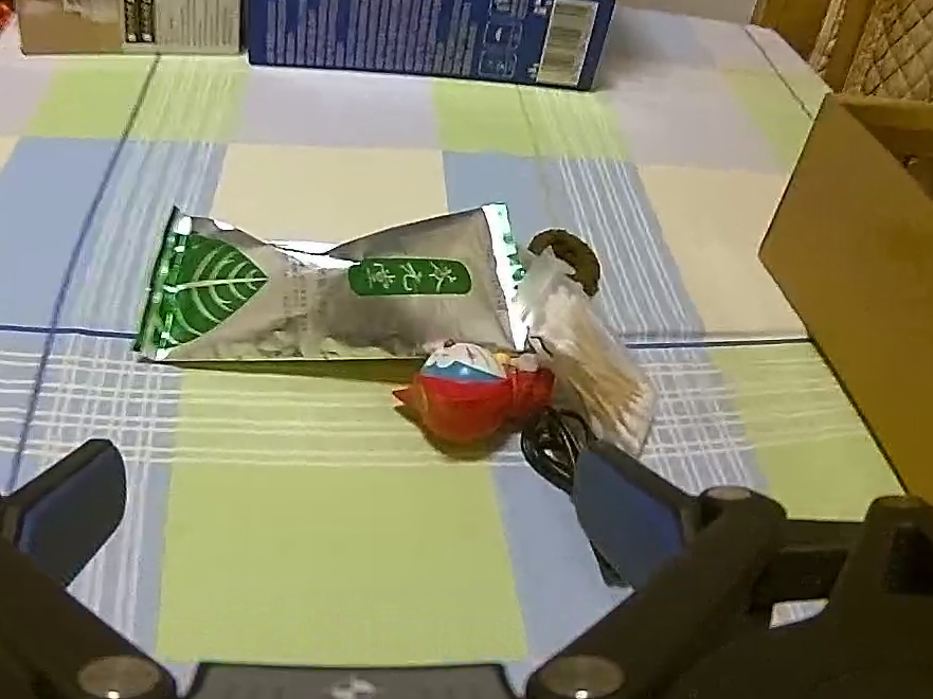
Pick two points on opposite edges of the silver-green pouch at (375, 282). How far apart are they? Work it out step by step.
True size: about 18.8 cm
Endpoints: (149, 287), (519, 280)
Size in pixels = sqrt((519 - 149)^2 + (287 - 280)^2) = 370 px
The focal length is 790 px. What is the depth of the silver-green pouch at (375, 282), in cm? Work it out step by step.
Distance = focal length * true size / size in pixels = 790 * 18.8 / 370 = 40.1 cm
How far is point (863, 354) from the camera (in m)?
0.385
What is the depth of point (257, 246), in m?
0.393
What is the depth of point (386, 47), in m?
0.595
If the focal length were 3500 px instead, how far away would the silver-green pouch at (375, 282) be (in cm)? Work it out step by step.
Distance = focal length * true size / size in pixels = 3500 * 18.8 / 370 = 177.8 cm
